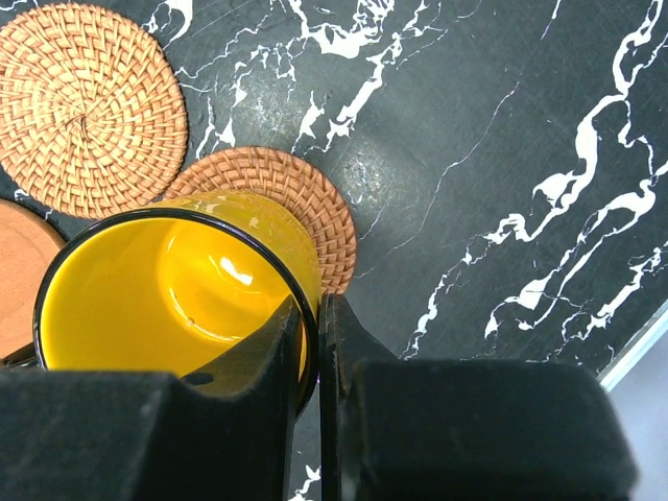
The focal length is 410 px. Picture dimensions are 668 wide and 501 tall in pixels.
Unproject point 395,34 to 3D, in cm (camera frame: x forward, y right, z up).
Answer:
(19.9, 2.9, 10.7)

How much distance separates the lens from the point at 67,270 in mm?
120

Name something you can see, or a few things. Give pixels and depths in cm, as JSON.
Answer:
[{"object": "yellow mug", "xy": [179, 293], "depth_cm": 18.0}, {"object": "woven coaster", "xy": [304, 204], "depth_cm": 21.2}]

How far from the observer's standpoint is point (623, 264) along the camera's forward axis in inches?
9.25

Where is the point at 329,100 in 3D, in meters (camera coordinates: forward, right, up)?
(0.205, -0.003, 0.077)

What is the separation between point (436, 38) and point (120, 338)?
7.67 inches

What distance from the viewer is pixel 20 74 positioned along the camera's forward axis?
0.629 feet

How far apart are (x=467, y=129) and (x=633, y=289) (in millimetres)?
140

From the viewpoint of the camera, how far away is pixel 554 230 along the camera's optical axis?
8.96 inches

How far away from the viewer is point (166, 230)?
0.546 ft

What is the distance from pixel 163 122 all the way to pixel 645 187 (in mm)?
258

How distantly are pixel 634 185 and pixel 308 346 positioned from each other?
0.684 ft

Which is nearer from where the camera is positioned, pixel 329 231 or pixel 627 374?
pixel 329 231

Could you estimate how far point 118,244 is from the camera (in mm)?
135

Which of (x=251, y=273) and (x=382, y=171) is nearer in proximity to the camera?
(x=251, y=273)

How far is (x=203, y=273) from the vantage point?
185mm

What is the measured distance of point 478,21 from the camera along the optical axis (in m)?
0.199

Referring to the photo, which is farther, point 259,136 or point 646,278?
point 646,278
